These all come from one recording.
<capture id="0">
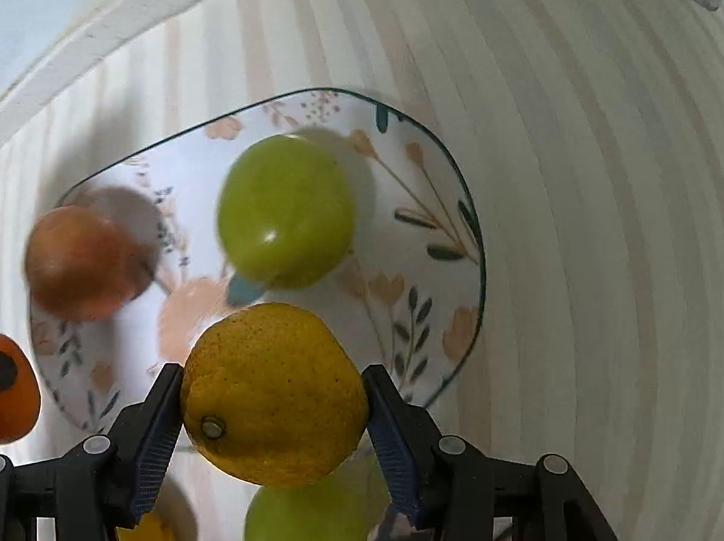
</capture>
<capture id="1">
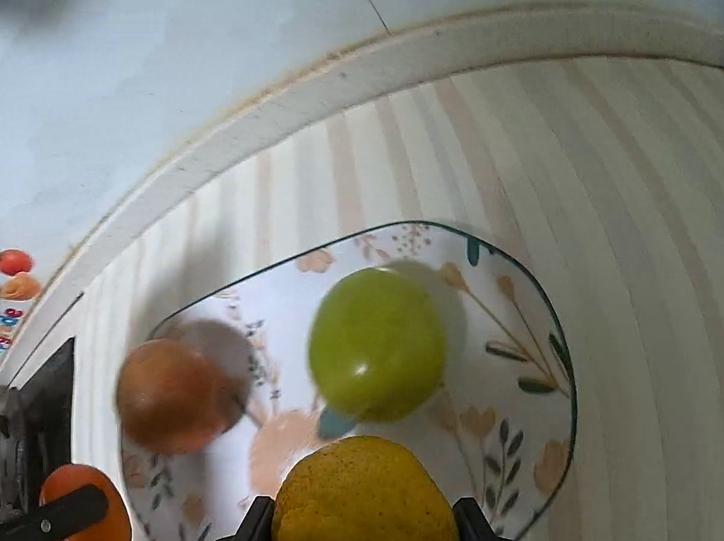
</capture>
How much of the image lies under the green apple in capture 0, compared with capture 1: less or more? more
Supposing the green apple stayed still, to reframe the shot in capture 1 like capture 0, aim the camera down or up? down
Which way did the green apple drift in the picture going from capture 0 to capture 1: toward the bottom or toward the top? toward the bottom
